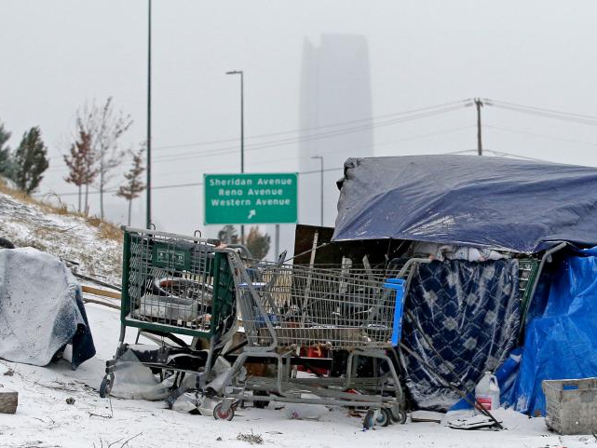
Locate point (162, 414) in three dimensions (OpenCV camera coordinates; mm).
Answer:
(-1097, 1542, 7162)

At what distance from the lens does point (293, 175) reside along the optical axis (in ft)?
62.2

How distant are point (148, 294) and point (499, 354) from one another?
3.32 meters

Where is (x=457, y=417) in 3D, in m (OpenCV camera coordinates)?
(1.43, 1.74, 7.87)

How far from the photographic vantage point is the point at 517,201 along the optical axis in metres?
9.27

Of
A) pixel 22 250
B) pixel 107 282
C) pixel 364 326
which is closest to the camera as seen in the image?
pixel 364 326

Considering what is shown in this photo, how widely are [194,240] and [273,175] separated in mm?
11289

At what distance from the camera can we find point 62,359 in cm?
858

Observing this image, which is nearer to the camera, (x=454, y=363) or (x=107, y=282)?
(x=454, y=363)

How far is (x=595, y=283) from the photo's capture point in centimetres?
797

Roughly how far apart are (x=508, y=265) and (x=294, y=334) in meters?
2.35

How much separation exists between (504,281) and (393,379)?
1656mm

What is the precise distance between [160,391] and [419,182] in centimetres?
376

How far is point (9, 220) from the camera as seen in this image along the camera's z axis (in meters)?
16.7

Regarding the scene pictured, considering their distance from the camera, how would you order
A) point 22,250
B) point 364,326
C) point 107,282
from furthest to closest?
point 107,282
point 22,250
point 364,326

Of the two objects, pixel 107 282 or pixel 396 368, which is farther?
pixel 107 282

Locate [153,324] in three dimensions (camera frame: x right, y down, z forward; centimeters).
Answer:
(-127, 88, 778)

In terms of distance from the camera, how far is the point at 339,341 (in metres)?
7.35

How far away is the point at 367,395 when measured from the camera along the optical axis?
24.9 ft

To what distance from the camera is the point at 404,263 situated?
8.73 m

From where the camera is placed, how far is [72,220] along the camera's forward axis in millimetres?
18337

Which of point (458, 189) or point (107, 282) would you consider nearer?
point (458, 189)

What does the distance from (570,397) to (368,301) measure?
6.02 ft
